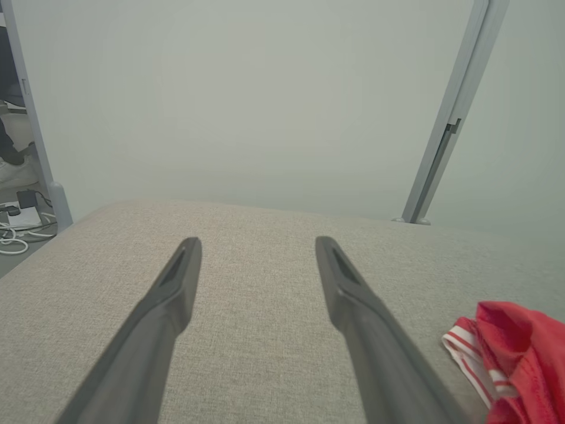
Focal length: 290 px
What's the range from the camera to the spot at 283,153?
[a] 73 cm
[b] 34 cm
[a] 73 cm
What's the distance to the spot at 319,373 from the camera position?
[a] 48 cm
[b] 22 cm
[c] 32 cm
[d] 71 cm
[b] 22 cm
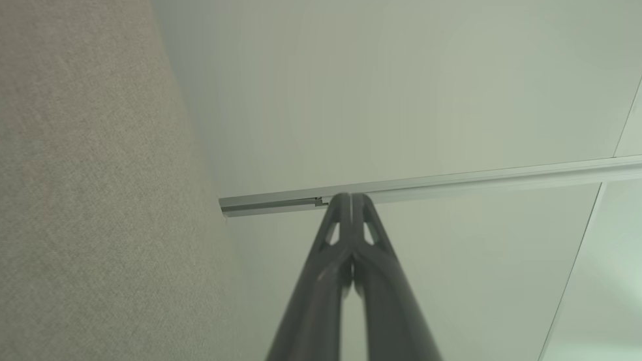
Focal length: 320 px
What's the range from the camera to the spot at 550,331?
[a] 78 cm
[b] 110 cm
[b] 110 cm
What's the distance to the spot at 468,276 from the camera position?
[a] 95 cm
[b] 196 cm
[a] 95 cm
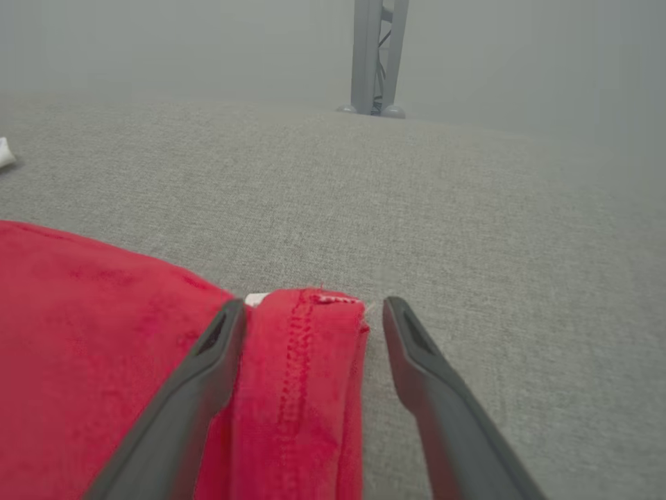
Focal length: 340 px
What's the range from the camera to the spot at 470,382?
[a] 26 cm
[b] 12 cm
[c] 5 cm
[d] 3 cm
[b] 12 cm
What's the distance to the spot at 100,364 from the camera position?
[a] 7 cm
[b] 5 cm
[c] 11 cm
[c] 11 cm
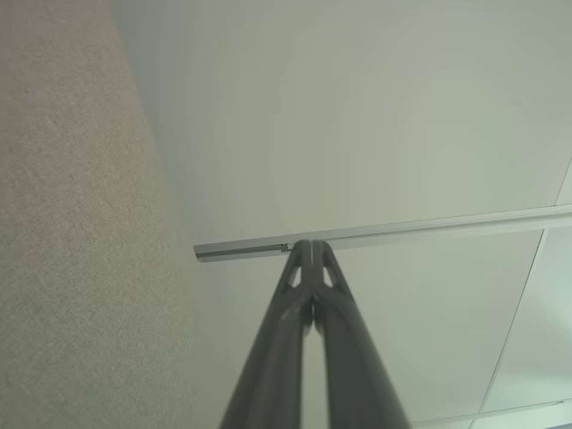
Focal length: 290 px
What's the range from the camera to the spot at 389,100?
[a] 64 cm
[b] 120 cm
[a] 64 cm
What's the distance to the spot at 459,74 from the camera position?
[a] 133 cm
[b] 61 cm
[b] 61 cm
